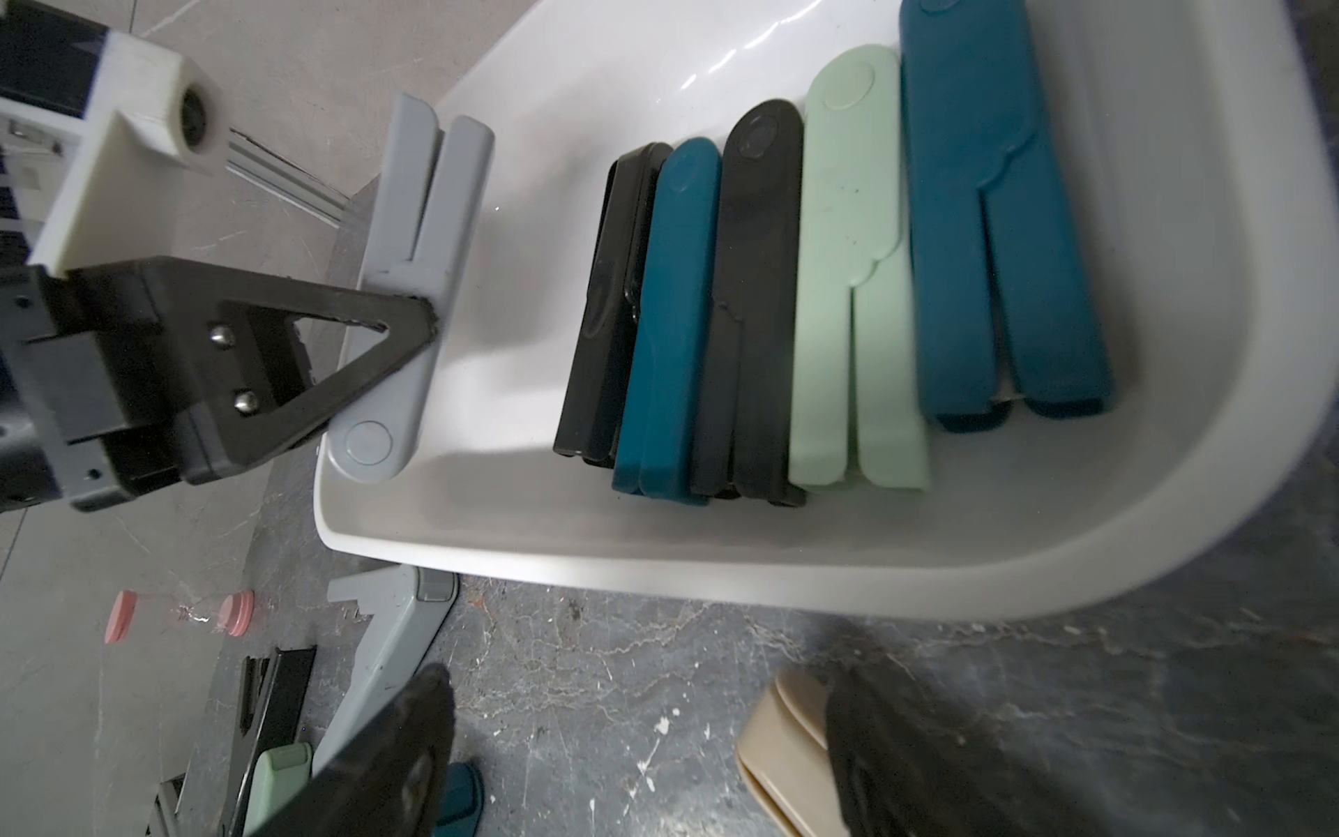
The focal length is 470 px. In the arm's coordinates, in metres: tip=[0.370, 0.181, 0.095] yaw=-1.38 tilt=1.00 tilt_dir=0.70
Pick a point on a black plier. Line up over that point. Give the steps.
Black plier: pixel (608, 305)
Where the gripper would land: (799, 658)
Error right in the image ≈ -0.053 m
Error up in the image ≈ 0.127 m
Image right, in the arm's axes = (cos(yaw), sin(yaw)) = (cos(-1.38), sin(-1.38)) = (0.190, -0.982)
Image up, in the arm's axes = (-sin(yaw), cos(yaw)) = (0.982, 0.190)
Move = error right × image right + error up × image up = -0.053 × (0.190, -0.982) + 0.127 × (0.982, 0.190) = (0.115, 0.076) m
Target = tip + move = (0.370, 0.181) + (0.115, 0.076) = (0.485, 0.257) m
Distance to move = √(0.115² + 0.076²) = 0.138 m
Already lined up (within 0.02 m)? 0.138 ≥ 0.02, so no
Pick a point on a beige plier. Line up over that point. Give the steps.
Beige plier: pixel (782, 739)
Where the gripper would land: (799, 658)
Error right in the image ≈ 0.005 m (as if seen from straight overhead; perspective puts the point's pixel left of the landing spot)
Error up in the image ≈ -0.016 m
Image right, in the arm's axes = (cos(yaw), sin(yaw)) = (cos(-1.38), sin(-1.38)) = (0.190, -0.982)
Image up, in the arm's axes = (-sin(yaw), cos(yaw)) = (0.982, 0.190)
Move = error right × image right + error up × image up = 0.005 × (0.190, -0.982) + (-0.016) × (0.982, 0.190) = (-0.015, -0.008) m
Target = tip + move = (0.370, 0.181) + (-0.015, -0.008) = (0.355, 0.173) m
Distance to move = √((-0.015)² + (-0.008)²) = 0.017 m
Already lined up (within 0.02 m)? 0.017 < 0.02, so yes
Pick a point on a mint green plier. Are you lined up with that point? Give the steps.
Mint green plier: pixel (847, 268)
Where the gripper would land: (799, 658)
Error right in the image ≈ 0.040 m
Error up in the image ≈ 0.107 m
Image right, in the arm's axes = (cos(yaw), sin(yaw)) = (cos(-1.38), sin(-1.38)) = (0.190, -0.982)
Image up, in the arm's axes = (-sin(yaw), cos(yaw)) = (0.982, 0.190)
Move = error right × image right + error up × image up = 0.040 × (0.190, -0.982) + 0.107 × (0.982, 0.190) = (0.113, -0.019) m
Target = tip + move = (0.370, 0.181) + (0.113, -0.019) = (0.483, 0.162) m
Distance to move = √(0.113² + (-0.019)²) = 0.115 m
Lined up (within 0.02 m)? 0.115 ≥ 0.02, so no
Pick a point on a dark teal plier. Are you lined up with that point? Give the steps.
Dark teal plier: pixel (671, 311)
Where the gripper would land: (799, 658)
Error right in the image ≈ -0.024 m
Error up in the image ≈ 0.116 m
Image right, in the arm's axes = (cos(yaw), sin(yaw)) = (cos(-1.38), sin(-1.38)) = (0.190, -0.982)
Image up, in the arm's axes = (-sin(yaw), cos(yaw)) = (0.982, 0.190)
Move = error right × image right + error up × image up = -0.024 × (0.190, -0.982) + 0.116 × (0.982, 0.190) = (0.109, 0.046) m
Target = tip + move = (0.370, 0.181) + (0.109, 0.046) = (0.479, 0.227) m
Distance to move = √(0.109² + 0.046²) = 0.118 m
Lined up (within 0.02 m)? 0.118 ≥ 0.02, so no
